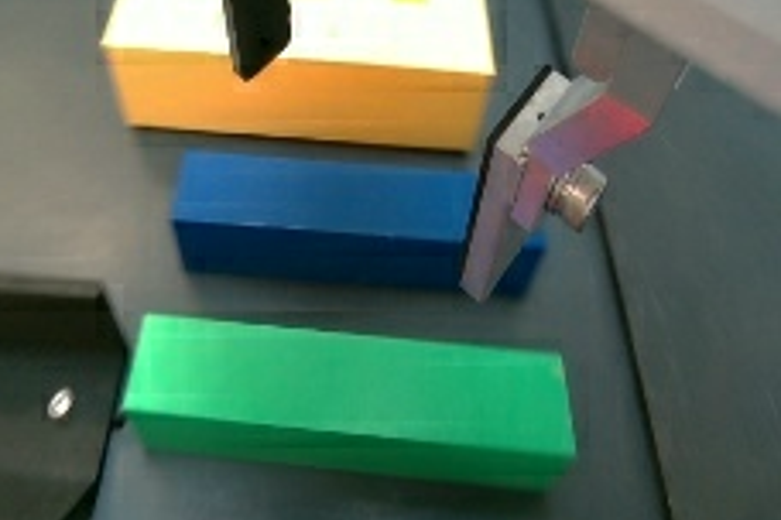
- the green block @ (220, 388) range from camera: 23.9 centimeters
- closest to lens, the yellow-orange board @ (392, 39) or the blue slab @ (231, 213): The blue slab
